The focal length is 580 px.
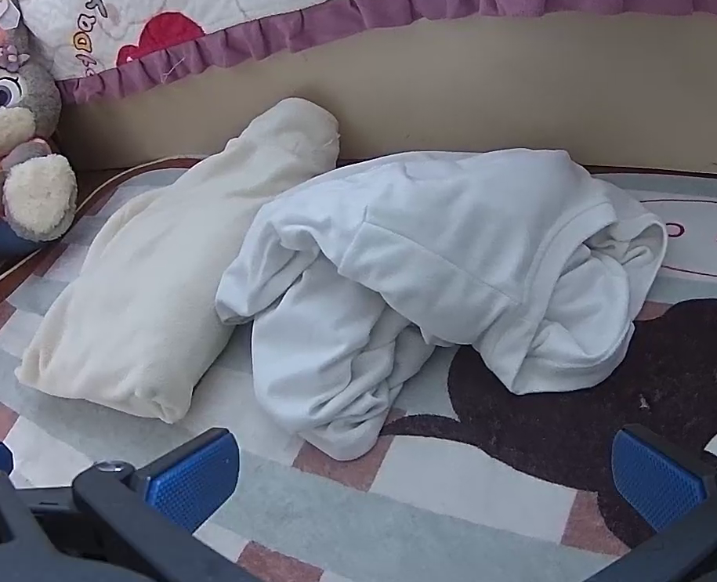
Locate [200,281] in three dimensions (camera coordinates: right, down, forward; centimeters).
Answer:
(-14.1, -0.9, 51.3)

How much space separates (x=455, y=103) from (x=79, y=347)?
17.34 inches

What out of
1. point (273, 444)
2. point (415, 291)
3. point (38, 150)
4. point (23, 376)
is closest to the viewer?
point (415, 291)

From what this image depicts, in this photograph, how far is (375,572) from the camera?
0.346m

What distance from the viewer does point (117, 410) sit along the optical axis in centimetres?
54.0

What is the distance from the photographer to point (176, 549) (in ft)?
0.227

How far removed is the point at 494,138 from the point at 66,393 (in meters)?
0.500

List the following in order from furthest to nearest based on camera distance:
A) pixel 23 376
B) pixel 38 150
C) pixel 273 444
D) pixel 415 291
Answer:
pixel 38 150
pixel 23 376
pixel 273 444
pixel 415 291

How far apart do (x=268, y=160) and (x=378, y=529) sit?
0.396 metres

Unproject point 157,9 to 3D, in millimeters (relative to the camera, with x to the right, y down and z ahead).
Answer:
(-256, -347, 645)

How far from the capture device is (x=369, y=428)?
0.411m

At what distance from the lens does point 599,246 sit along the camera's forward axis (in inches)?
16.72

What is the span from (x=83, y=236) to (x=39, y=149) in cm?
15.6

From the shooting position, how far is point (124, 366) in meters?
0.474

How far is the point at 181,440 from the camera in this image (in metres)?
0.488

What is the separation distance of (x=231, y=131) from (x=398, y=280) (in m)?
0.484

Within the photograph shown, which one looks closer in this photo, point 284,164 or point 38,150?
point 284,164

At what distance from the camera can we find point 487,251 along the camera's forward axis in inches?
15.13

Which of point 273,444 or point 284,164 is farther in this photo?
point 284,164

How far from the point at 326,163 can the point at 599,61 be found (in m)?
0.306

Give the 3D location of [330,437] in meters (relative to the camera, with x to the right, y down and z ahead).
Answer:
(-0.021, 0.103, 0.411)

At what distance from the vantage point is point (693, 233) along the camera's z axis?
1.458ft
